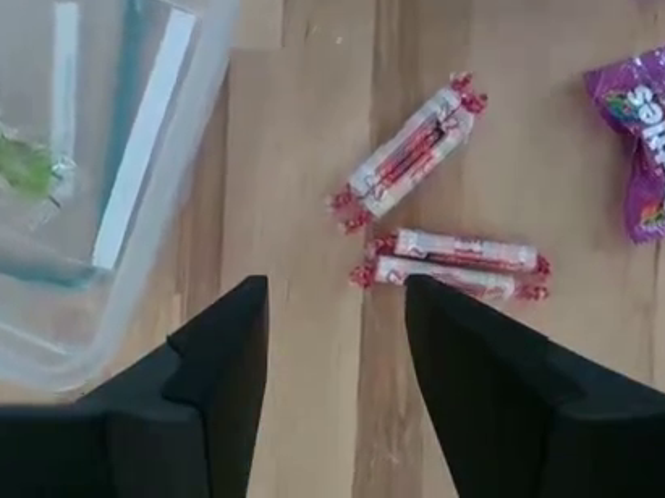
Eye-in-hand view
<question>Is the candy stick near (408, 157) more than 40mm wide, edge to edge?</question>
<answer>No</answer>
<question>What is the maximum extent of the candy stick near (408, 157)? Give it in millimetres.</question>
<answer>87mm</answer>
